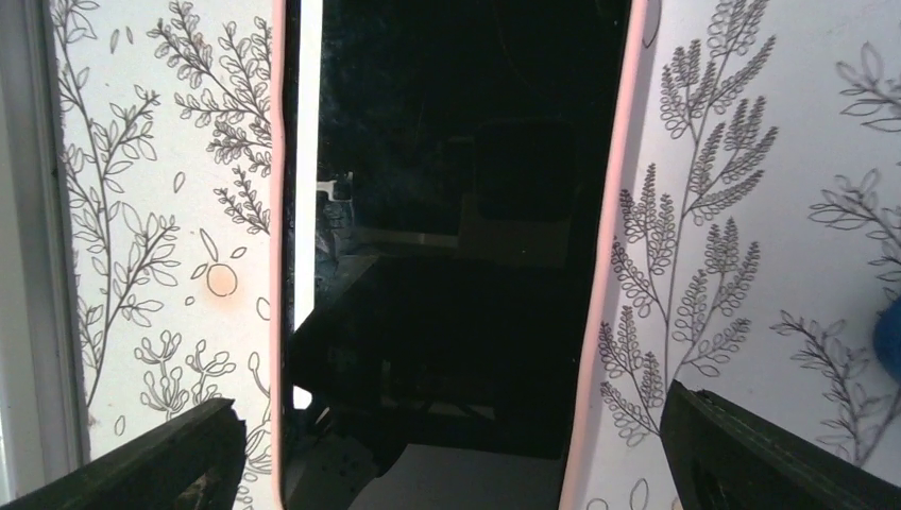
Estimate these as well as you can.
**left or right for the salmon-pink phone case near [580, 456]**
right

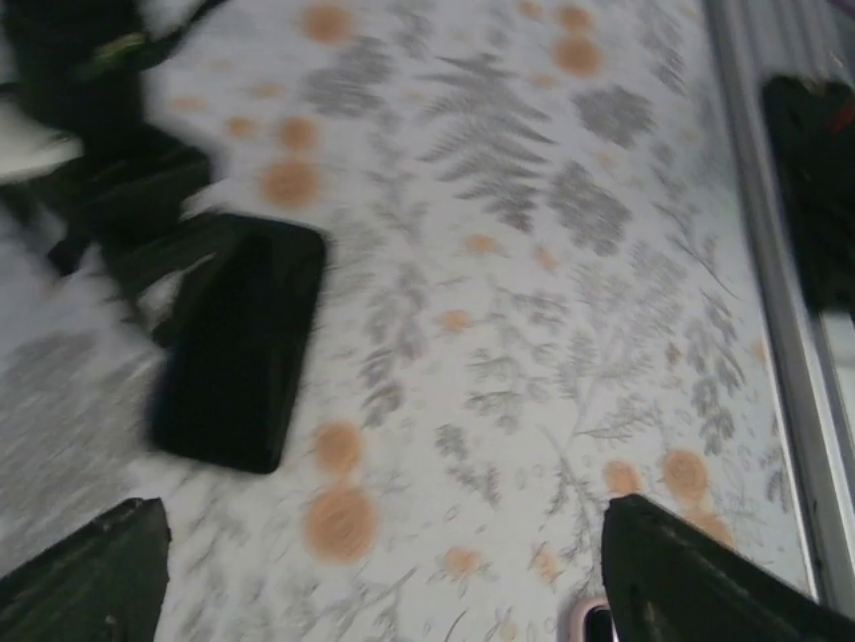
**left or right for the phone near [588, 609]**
right

